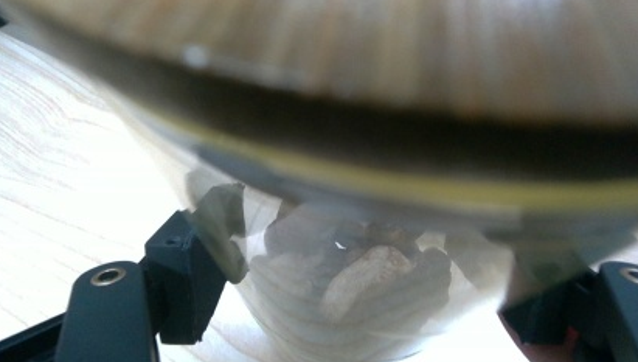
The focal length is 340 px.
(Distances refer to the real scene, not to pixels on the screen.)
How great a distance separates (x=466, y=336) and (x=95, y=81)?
28.3cm

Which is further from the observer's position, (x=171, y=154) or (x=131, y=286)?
(x=171, y=154)

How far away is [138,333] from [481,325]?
6.09 inches

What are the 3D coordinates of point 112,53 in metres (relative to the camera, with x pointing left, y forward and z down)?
(0.139, 0.225, -0.086)

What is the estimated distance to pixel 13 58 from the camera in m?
0.253

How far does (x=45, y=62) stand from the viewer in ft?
0.829

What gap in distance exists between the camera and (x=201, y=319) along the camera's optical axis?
0.244ft

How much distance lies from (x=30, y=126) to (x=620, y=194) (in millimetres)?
364

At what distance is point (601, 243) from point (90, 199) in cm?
28.9

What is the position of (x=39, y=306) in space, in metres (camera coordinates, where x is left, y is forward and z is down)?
(0.134, 0.161, 0.060)

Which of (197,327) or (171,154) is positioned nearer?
(197,327)

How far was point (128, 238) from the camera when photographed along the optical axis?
0.597 ft

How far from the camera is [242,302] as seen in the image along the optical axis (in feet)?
0.549

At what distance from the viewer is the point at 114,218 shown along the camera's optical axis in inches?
7.40

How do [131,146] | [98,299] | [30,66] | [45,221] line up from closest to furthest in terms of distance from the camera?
[98,299]
[45,221]
[131,146]
[30,66]

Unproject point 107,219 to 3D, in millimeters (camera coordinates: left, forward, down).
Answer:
(118, 187, 22)

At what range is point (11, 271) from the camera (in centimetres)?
16.9

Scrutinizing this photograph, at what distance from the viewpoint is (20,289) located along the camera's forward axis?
16.5cm

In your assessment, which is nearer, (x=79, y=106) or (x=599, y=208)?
(x=599, y=208)

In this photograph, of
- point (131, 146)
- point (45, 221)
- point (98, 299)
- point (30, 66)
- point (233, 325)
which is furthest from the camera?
point (30, 66)

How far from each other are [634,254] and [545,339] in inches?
6.42

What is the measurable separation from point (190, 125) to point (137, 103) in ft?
0.147

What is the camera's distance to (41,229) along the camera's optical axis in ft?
0.596
